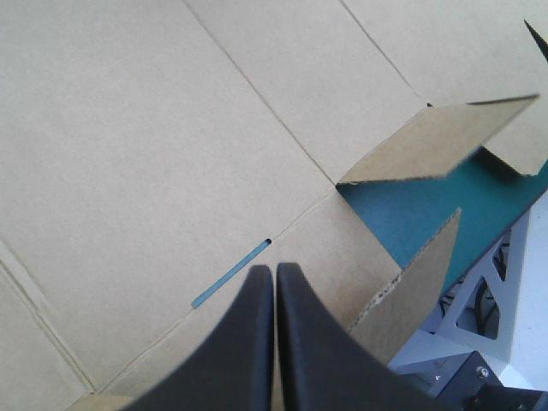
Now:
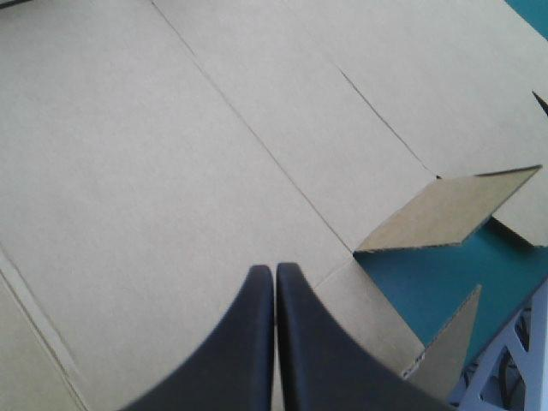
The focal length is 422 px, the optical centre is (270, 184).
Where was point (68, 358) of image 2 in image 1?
[38, 292]
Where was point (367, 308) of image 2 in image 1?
[350, 240]
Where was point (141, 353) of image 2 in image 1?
[116, 286]
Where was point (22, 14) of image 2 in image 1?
out of view
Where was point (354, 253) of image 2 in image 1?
[337, 185]
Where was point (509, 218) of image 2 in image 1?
[498, 148]
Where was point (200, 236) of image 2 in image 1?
[175, 169]
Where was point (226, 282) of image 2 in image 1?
[203, 216]
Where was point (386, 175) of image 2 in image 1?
[372, 105]
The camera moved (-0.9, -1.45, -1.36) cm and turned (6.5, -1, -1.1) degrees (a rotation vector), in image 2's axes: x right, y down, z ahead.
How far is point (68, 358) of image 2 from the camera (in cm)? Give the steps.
In image 1: (38, 292)
Lens distortion: small
With the camera's turn undone = (38, 292) rotated by (-6.5, 1, 1.1) degrees = (37, 339)
Parallax in x = 37 − 68 = -31 px
Pixels from centre = 37 − 270 = -233 px
Depth = (focal length × move right − pixels from centre × move ahead) / parallax = (422 × (-0.9) − (-233) × (-1.36)) / (-31) = (-379.8 − 316.88) / (-31) = -696.68 / (-31) = 22.5 cm
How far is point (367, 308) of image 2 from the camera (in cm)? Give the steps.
In image 1: (350, 240)
Lens distortion: small
With the camera's turn undone = (350, 240) rotated by (-6.5, 1, 1.1) degrees = (358, 292)
Parallax in y = 292 − 308 = -16 px
Pixels from centre = 292 − 184 = 108 px
Depth = (focal length × move down − pixels from centre × move ahead) / parallax = (422 × (-1.45) − 108 × (-1.36)) / (-16) = (-611.9 − (-146.88)) / (-16) = -465.02 / (-16) = 29.1 cm
